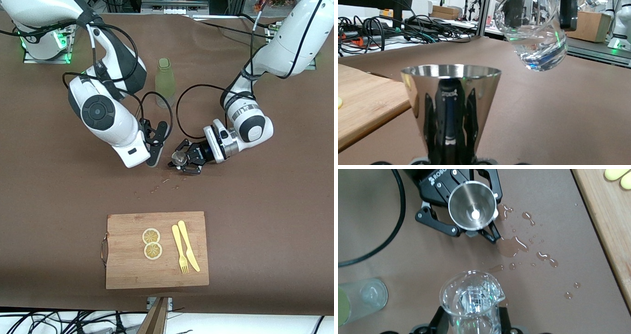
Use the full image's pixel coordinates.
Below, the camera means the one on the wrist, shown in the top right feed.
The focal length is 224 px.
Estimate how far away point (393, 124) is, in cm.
31.1
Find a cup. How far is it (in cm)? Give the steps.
Position in the image: (533, 30)
Endpoints: (513, 44), (558, 11)
Apparent size = √((558 - 513)² + (44 - 11)²) = 56 px
Physical size ≈ 5.9 cm
Distance from the camera = focal length × physical size / apparent size = 224 × 5.9 / 56 = 23.6 cm
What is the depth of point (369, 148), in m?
0.259
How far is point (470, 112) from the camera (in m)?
0.098
